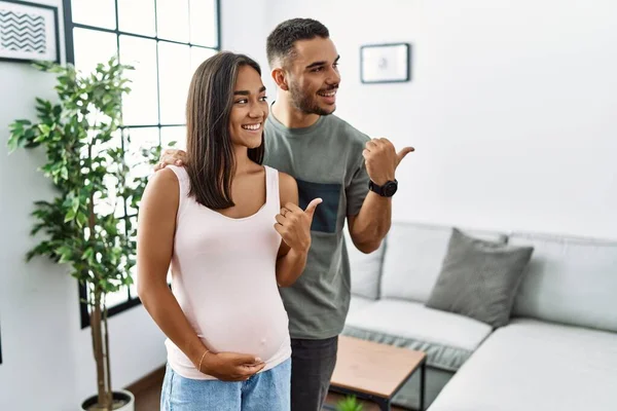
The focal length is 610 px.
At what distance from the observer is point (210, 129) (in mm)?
1246

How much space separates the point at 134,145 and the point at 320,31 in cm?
180

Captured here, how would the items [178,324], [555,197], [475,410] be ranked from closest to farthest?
[178,324], [475,410], [555,197]

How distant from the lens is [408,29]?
355 centimetres

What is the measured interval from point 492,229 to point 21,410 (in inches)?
99.2

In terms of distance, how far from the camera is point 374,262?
353 centimetres

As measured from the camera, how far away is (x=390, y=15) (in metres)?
3.59

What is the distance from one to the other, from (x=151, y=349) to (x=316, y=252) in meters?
2.04

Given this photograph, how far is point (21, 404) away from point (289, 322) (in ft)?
5.33

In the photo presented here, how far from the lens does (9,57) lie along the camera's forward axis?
91.6 inches

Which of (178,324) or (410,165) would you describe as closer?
(178,324)

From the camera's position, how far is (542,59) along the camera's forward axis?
3.24 metres

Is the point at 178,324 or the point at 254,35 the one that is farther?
the point at 254,35

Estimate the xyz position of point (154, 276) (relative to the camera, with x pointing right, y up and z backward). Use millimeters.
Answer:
(-299, -139, -1194)

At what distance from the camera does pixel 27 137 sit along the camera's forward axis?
2346 millimetres

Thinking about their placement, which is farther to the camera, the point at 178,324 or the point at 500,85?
the point at 500,85

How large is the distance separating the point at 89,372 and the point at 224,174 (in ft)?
6.51

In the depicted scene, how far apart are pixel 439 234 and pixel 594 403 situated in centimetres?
138

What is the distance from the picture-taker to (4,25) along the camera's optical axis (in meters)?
2.30

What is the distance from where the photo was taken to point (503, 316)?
301 cm

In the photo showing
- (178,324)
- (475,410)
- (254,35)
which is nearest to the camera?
(178,324)

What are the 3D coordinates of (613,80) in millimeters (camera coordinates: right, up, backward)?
(1532, 628, -3082)

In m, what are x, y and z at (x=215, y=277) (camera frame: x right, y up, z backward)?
(-0.18, -0.14, -1.20)
